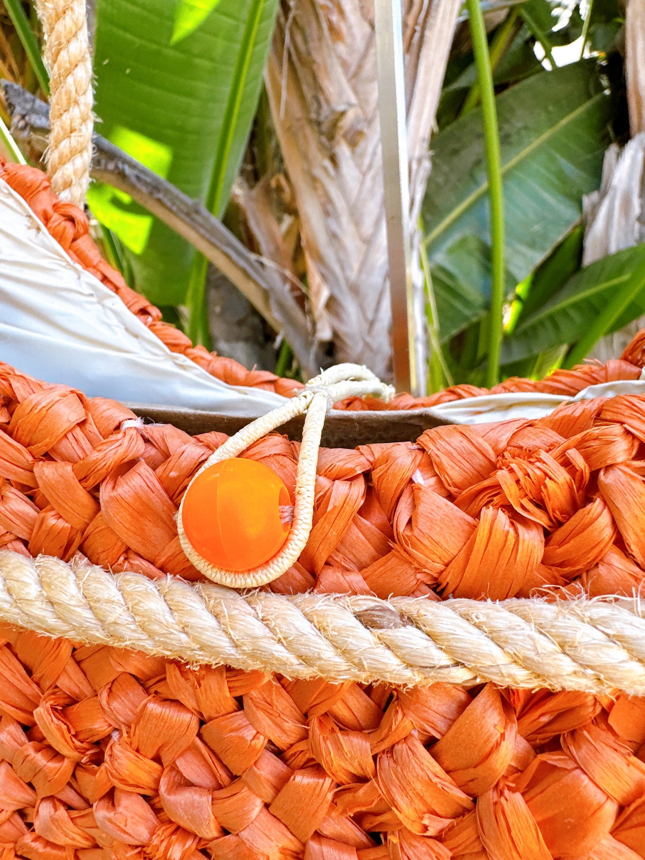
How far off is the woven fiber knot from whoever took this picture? about 14.6 cm
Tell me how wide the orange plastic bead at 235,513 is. about 2.1 cm
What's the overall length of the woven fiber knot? about 5.2 cm
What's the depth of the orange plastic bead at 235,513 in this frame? about 13.8 cm
